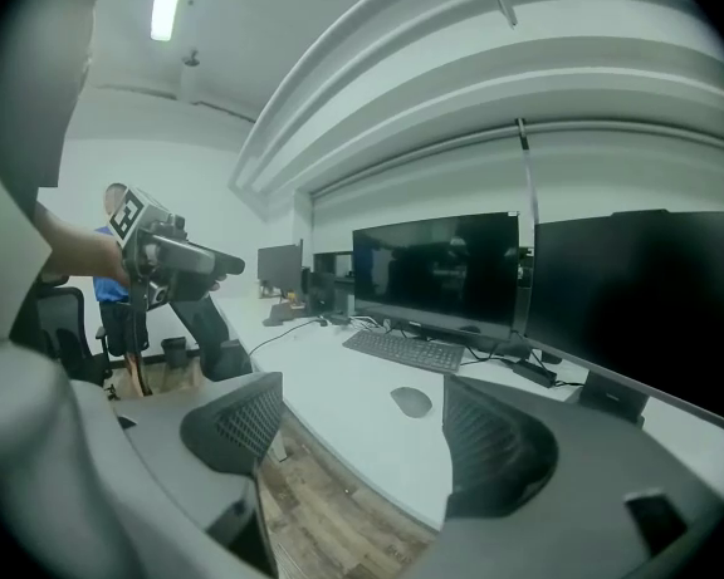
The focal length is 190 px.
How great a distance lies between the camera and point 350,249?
1.510 meters

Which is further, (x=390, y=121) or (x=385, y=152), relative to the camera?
(x=385, y=152)

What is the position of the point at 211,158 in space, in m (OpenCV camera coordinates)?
(-1.850, -1.593, 1.660)

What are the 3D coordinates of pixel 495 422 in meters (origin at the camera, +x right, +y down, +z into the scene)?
(0.046, 0.046, 0.050)

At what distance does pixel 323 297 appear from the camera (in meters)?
1.311

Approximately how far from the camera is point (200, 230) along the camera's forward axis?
1712 mm

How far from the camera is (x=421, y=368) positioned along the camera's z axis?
1.817 ft

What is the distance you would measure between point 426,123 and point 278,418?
1200 millimetres

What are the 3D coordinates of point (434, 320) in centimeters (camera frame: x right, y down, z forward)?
(24.4, 10.7, 61.5)

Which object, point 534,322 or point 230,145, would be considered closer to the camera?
point 534,322

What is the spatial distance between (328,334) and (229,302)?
1.166 metres

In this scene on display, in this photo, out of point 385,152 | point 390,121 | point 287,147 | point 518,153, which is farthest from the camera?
point 287,147

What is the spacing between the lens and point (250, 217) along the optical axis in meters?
2.119

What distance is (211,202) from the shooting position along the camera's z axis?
1763 millimetres

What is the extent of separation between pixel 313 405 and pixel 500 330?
0.537m

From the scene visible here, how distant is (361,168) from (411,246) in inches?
40.50

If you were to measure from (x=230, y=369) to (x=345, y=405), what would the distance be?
3.231 ft

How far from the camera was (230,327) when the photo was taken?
941 mm

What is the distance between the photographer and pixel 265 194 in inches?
85.66

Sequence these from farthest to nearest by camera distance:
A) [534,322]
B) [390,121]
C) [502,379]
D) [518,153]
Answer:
[390,121] → [518,153] → [502,379] → [534,322]

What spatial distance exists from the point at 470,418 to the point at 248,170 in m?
2.664

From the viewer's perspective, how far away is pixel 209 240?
70.71 inches

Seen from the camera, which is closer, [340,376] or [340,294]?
[340,376]
